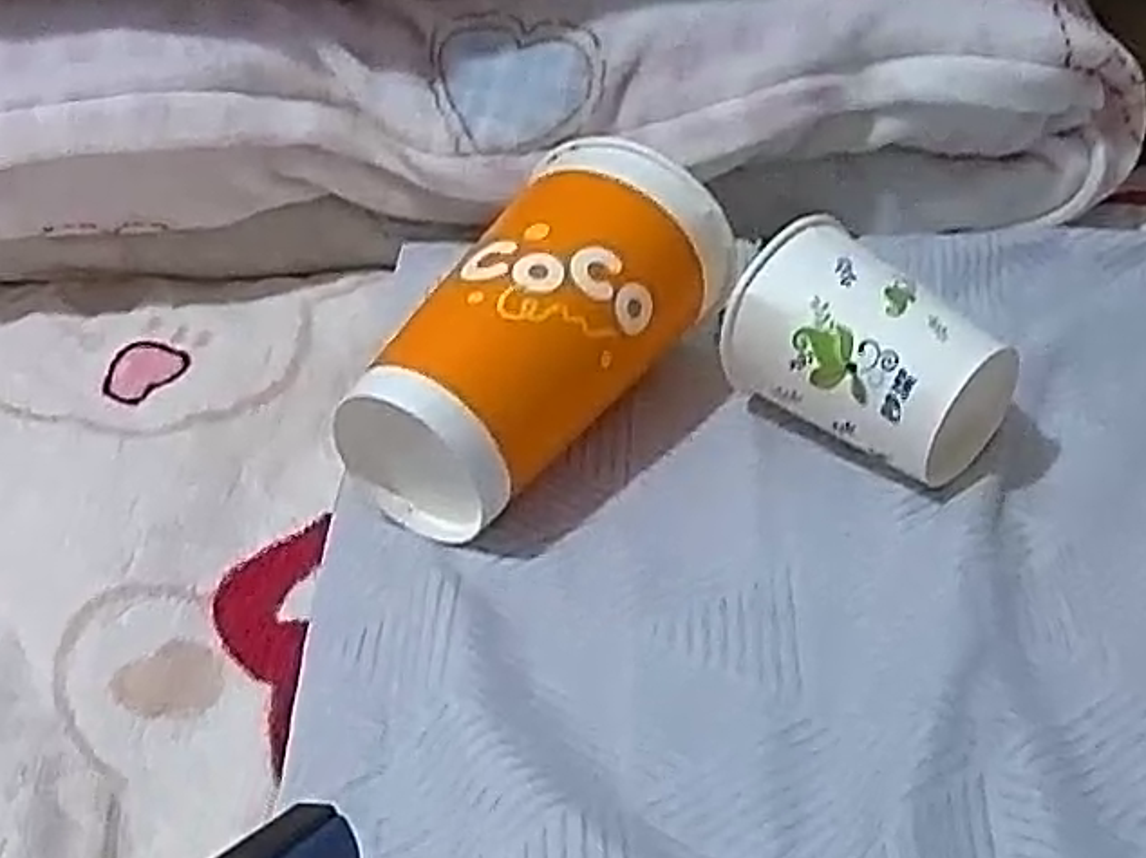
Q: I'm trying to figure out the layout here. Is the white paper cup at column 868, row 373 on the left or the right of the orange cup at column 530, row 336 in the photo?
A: Right.
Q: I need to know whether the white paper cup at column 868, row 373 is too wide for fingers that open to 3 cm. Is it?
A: Yep.
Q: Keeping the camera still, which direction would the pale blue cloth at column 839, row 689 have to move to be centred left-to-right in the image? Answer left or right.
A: Left.
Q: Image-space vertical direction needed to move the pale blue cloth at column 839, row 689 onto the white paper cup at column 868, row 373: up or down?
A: Up.
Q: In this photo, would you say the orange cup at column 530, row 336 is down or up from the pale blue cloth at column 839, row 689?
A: Up.
